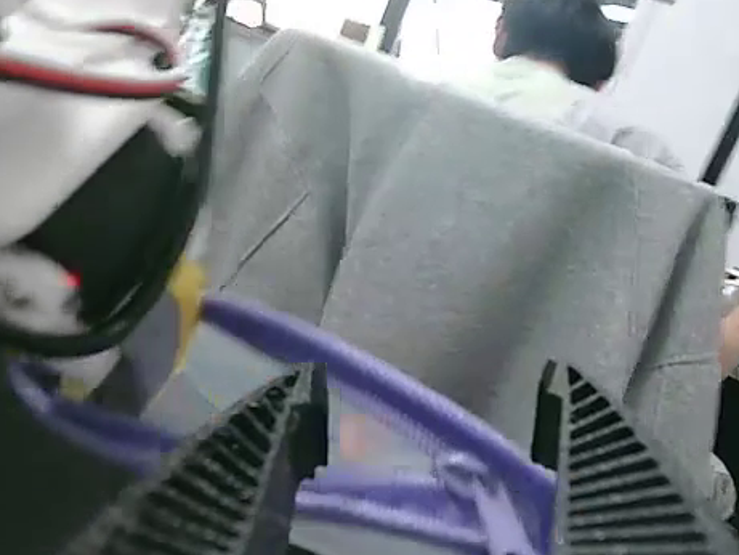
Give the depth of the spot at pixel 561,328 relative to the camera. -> I'd say 60.6 cm.
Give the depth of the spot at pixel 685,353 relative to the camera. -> I'd say 57.9 cm.
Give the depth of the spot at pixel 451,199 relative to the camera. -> I'd say 63.3 cm.
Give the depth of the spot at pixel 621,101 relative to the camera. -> I'd say 154.5 cm.
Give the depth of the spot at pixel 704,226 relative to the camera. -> I'd say 57.7 cm.
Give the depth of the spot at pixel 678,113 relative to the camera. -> I'd say 146.8 cm.
